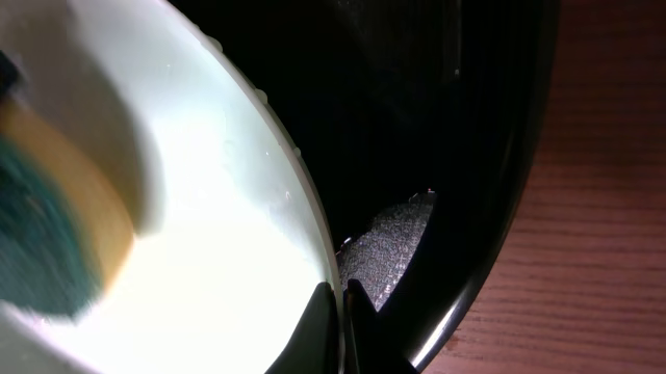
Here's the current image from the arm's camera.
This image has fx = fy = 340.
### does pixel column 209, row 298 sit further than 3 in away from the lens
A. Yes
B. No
A. Yes

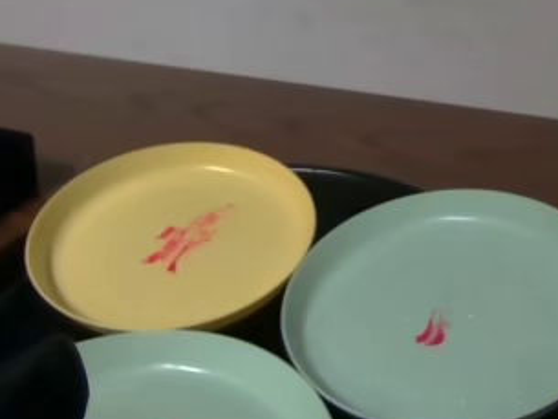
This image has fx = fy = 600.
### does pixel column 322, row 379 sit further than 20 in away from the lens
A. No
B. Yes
A. No

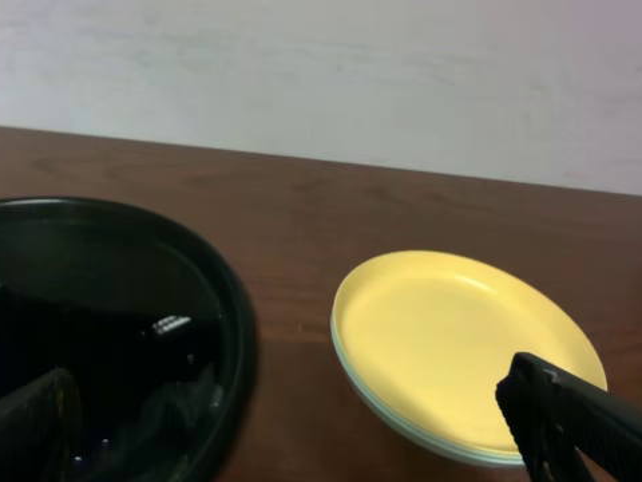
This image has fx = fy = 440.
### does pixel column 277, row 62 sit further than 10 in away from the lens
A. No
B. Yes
B. Yes

